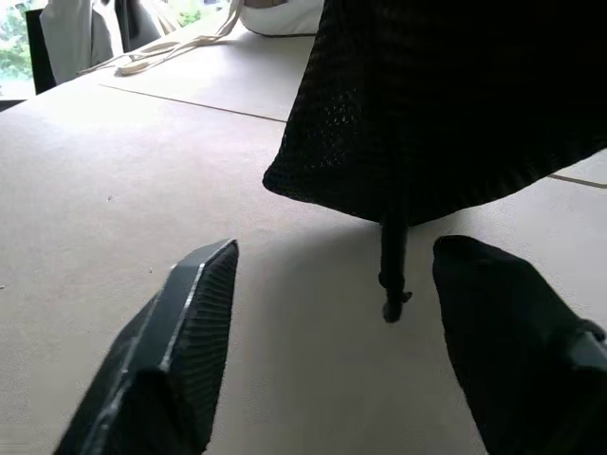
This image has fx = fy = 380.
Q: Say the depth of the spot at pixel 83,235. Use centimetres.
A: 19.2
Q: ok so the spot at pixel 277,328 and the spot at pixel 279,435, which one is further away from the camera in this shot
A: spot at pixel 277,328
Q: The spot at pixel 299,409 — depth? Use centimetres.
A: 9.2
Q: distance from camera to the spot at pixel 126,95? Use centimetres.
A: 36.4
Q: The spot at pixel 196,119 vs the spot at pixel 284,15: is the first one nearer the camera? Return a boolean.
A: true
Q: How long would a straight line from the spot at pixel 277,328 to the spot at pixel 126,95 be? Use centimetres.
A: 33.7
